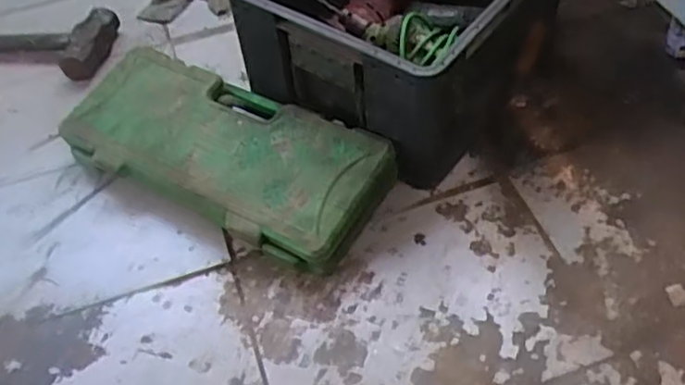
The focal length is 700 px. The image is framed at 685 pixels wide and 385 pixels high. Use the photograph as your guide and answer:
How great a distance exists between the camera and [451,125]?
0.92m

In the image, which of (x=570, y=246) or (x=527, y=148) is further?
(x=527, y=148)

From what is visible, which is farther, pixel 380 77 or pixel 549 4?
pixel 549 4

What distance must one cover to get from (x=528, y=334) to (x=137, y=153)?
560 millimetres

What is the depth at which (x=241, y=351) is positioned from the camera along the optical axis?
0.85 meters

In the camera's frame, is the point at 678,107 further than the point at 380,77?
Yes

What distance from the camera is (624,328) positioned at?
0.83 m

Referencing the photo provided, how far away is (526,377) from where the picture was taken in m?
0.80

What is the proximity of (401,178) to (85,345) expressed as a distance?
464 millimetres

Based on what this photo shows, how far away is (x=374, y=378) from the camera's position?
816 millimetres

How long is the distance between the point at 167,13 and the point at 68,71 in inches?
8.00

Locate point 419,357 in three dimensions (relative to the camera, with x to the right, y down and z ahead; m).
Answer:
(0.091, 0.195, 0.826)

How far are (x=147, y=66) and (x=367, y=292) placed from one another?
462 millimetres

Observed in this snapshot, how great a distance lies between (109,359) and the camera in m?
0.85

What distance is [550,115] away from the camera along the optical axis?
105.0cm

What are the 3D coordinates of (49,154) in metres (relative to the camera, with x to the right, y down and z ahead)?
(-0.439, -0.058, 1.048)

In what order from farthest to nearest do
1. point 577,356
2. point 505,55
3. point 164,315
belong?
1. point 505,55
2. point 164,315
3. point 577,356

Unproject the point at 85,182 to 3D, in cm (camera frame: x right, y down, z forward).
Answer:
(-38.2, -1.4, 104.0)

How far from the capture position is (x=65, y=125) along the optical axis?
3.362 ft

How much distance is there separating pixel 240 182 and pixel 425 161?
252 mm

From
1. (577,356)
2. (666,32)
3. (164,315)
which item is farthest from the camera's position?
(666,32)

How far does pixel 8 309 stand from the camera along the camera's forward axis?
2.934 ft

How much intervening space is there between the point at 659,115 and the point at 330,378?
61.4cm
